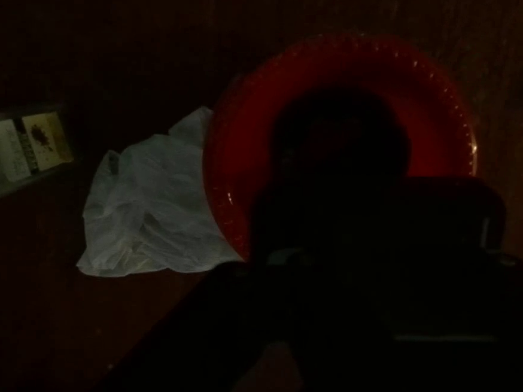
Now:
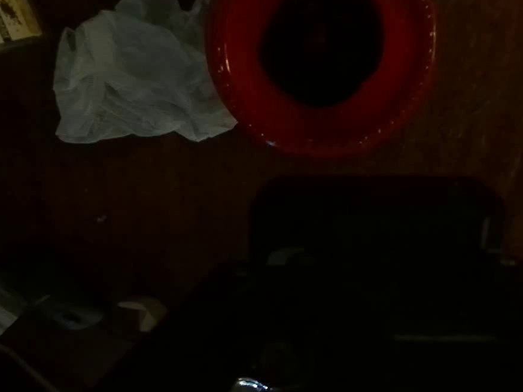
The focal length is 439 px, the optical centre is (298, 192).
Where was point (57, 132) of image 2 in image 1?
[79, 264]
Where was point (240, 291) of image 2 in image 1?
on the gripper
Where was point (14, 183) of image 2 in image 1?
[13, 321]
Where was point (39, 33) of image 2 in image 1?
[71, 159]
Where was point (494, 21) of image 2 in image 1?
out of view
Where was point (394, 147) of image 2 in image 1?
hidden
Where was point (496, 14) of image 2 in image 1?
out of view
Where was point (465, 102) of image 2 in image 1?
out of view
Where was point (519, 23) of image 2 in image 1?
out of view
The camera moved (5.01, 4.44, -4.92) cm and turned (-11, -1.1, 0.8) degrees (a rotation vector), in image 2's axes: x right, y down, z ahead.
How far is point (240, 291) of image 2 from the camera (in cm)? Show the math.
Same point in image 1: it moves with the camera, so can't triangulate
Estimated depth ≈ 11.0 cm
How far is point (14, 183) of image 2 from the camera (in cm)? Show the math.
Same point in image 1: (13, 321)
Lens distortion: small
Corrected for the turn = (13, 321) rotated by (11, 1.1, -0.8) degrees = (36, 236)
Parallax in y = 236 − 183 = 53 px
Pixels from centre = 236 − 192 = 44 px
Depth = (focal length × move down − pixels from centre × move ahead) / parallax = (439 × 4.44 − 44 × (-4.92)) / 53 = (1949.16 − (-216.48)) / 53 = 2165.64 / 53 = 40.9 cm
